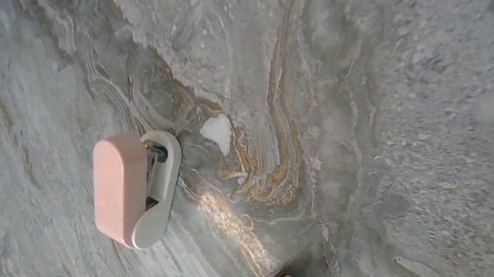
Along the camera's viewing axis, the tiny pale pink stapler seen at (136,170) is 17.1 centimetres out.
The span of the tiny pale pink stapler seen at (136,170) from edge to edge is 4.1 centimetres.
